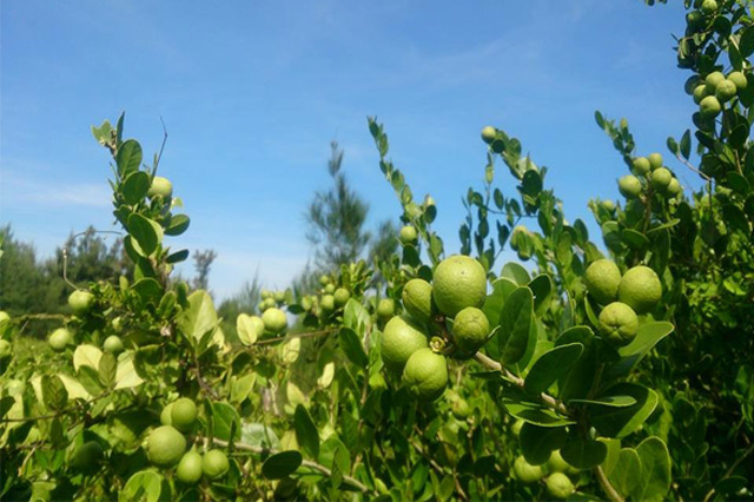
[request] Before I go further, how long is the green leaf near (515,325)? Roughly is fine. Write numbers in words.
[reply] two centimetres
[request] what depth is the green leaf near (515,325) at
Roughly is fine. Write numbers in words.
[reply] nineteen centimetres
[request] Can you tell whether the citrus fruit near (458,284) is broader than 4 centimetres?
[reply] no
